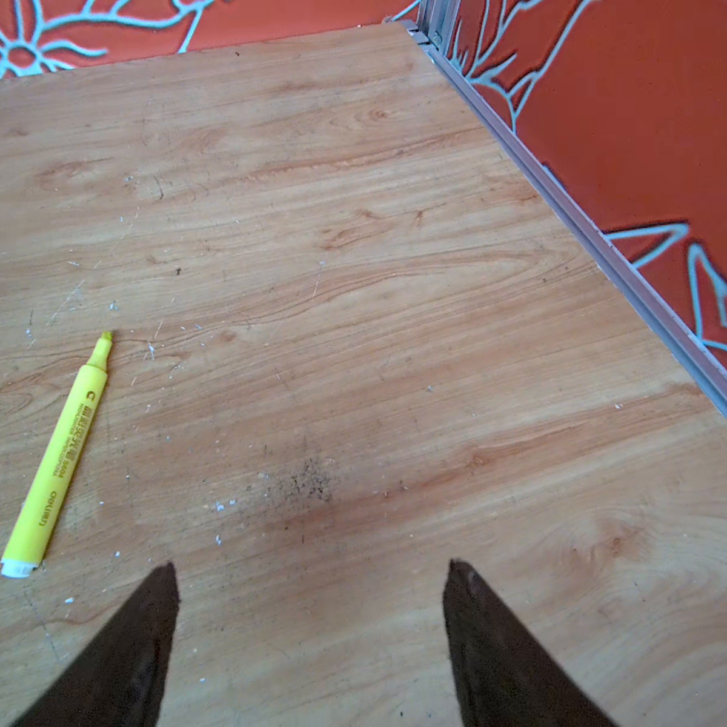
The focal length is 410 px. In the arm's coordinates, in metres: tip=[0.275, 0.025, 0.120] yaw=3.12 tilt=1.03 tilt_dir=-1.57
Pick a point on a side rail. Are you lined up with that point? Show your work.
Side rail: pixel (688, 340)
Where the gripper would land if it went straight down: (315, 606)
Offset right in the picture: about 0.291 m
Offset up in the picture: about 0.168 m
Picture right, in the arm's axes = (cos(yaw), sin(yaw)) = (cos(3.12), sin(3.12)) = (-1.000, 0.022)
Picture up, in the arm's axes = (-sin(yaw), cos(yaw)) = (-0.022, -1.000)
Move = offset right * picture right + offset up * picture up = 0.291 * (-1.000, 0.022) + 0.168 * (-0.022, -1.000) = (-0.295, -0.162) m
Goal = tip + move = (0.275, 0.025) + (-0.295, -0.162) = (-0.020, -0.137) m
Distance to move = sqrt((-0.295)^2 + (-0.162)^2) = 0.337 m
Lined up (within 0.02 m)? 0.337 >= 0.02, so no
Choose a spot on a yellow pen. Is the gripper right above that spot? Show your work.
Yellow pen: pixel (62, 449)
Where the gripper would land if it went straight down: (315, 606)
Offset right in the picture: about -0.126 m
Offset up in the picture: about 0.064 m
Picture right, in the arm's axes = (cos(yaw), sin(yaw)) = (cos(3.12), sin(3.12)) = (-1.000, 0.022)
Picture up, in the arm's axes = (-sin(yaw), cos(yaw)) = (-0.022, -1.000)
Move = offset right * picture right + offset up * picture up = -0.126 * (-1.000, 0.022) + 0.064 * (-0.022, -1.000) = (0.125, -0.067) m
Goal = tip + move = (0.275, 0.025) + (0.125, -0.067) = (0.400, -0.042) m
Distance to move = sqrt(0.125^2 + (-0.067)^2) = 0.142 m
Lined up (within 0.02 m)? 0.142 >= 0.02, so no
